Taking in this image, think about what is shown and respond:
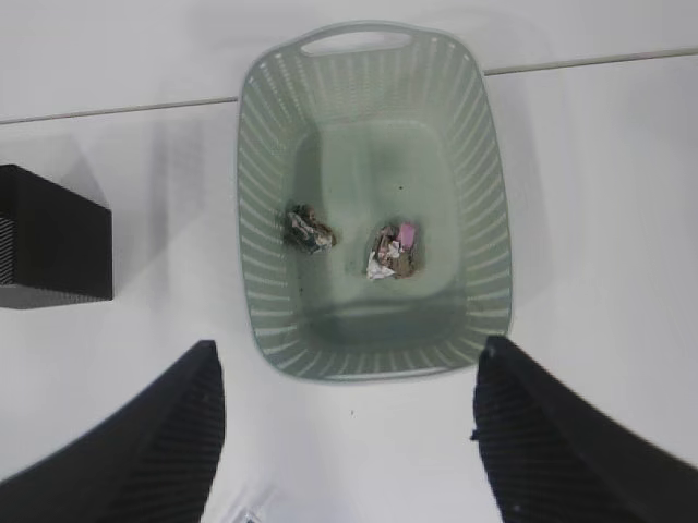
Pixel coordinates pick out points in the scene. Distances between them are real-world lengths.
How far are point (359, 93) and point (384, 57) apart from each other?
4.1cm

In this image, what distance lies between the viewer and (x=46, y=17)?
452mm

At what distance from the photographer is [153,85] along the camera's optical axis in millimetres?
435

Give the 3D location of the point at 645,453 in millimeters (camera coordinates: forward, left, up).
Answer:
(74, -41, -29)

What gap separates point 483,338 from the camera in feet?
1.069

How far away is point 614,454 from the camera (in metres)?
0.074

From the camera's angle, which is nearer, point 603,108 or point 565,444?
point 565,444

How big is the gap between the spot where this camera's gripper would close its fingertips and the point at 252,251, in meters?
0.219

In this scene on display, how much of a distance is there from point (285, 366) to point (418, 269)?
0.428 feet

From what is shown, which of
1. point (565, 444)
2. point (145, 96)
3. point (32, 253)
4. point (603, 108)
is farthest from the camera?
point (145, 96)

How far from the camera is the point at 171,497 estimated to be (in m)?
0.089

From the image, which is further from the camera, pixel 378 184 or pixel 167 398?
pixel 378 184

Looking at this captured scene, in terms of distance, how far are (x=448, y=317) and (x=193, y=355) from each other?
0.292 m

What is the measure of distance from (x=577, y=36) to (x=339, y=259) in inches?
9.82

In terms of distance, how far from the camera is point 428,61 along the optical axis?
35.1cm

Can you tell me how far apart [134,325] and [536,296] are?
0.293 metres

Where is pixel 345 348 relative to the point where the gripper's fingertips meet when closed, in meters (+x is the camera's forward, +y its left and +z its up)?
(0.260, 0.003, -0.051)

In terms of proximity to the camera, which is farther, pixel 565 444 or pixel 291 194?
pixel 291 194

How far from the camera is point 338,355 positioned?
0.364 metres

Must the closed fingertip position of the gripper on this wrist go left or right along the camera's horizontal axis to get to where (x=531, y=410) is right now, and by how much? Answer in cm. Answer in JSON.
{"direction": "right", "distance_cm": 3.1}

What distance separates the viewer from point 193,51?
437 millimetres

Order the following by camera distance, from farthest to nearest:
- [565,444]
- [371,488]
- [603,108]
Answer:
[603,108], [371,488], [565,444]

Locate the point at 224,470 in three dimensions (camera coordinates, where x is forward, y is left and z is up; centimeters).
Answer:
(37.5, 8.8, -16.0)

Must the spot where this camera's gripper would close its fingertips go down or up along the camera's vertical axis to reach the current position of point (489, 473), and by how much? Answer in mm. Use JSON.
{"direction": "down", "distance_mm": 22}

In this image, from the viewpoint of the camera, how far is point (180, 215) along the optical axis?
41.2 centimetres

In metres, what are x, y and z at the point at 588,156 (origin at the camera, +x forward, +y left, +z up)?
(0.395, -0.174, 0.062)

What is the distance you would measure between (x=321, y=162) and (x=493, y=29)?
170mm
